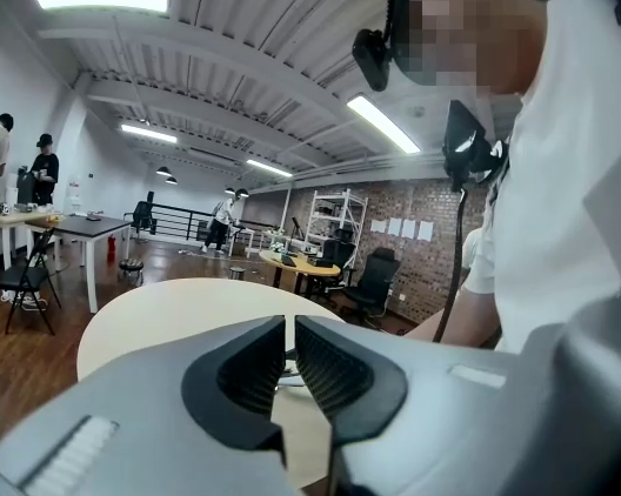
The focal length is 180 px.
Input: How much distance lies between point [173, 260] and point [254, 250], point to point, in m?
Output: 1.67
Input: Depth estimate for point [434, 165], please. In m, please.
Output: 1.83
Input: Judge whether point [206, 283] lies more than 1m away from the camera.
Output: no
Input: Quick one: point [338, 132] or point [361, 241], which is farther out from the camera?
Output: point [361, 241]
